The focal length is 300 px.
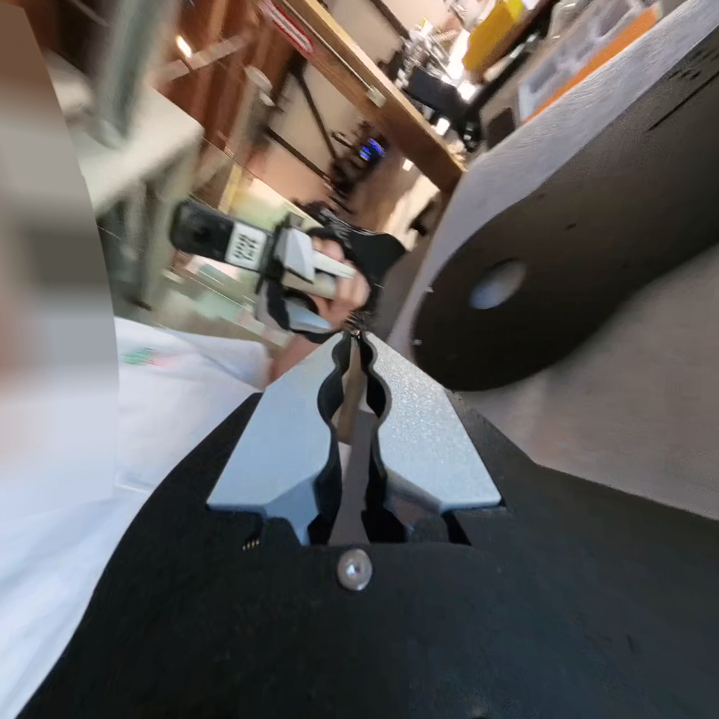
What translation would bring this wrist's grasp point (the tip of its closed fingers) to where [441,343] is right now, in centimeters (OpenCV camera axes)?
(6.3, 0.1, 7.2)

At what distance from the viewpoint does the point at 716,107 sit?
14.3 centimetres

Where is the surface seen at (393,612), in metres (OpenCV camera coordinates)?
(0.005, 0.038, 0.045)

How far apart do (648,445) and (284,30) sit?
3.594 meters

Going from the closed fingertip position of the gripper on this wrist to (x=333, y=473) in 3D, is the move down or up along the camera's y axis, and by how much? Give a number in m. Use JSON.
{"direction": "down", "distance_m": 0.041}

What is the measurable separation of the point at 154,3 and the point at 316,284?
2.929m

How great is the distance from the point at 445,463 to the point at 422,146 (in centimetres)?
354.4

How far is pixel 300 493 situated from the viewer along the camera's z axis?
67 mm

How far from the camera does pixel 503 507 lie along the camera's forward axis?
6.3cm

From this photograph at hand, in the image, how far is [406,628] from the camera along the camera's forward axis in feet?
0.144

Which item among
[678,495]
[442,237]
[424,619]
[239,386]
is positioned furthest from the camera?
[239,386]

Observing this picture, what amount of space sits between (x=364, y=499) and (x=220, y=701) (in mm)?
205

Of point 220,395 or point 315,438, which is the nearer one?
point 315,438

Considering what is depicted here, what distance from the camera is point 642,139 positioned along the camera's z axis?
16.9 centimetres

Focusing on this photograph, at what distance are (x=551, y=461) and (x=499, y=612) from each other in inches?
4.34

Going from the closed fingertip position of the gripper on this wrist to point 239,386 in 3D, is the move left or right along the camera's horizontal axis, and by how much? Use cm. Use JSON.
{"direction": "left", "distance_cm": 14.1}

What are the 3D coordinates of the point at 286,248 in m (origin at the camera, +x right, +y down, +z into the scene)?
(-0.052, -0.079, 0.214)

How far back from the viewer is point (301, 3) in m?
2.306

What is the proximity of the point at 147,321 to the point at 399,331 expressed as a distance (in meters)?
5.087

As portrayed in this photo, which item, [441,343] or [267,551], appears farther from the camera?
[441,343]

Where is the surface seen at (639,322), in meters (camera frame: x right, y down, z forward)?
(0.121, -0.016, 0.131)

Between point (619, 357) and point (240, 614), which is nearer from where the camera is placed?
point (240, 614)

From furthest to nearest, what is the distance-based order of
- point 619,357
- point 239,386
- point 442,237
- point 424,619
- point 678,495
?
point 239,386 → point 442,237 → point 619,357 → point 678,495 → point 424,619

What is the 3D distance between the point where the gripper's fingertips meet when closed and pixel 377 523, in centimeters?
13.7

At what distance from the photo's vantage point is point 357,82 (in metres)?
2.605

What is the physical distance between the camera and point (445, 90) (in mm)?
2174

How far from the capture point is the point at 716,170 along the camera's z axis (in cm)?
13.1
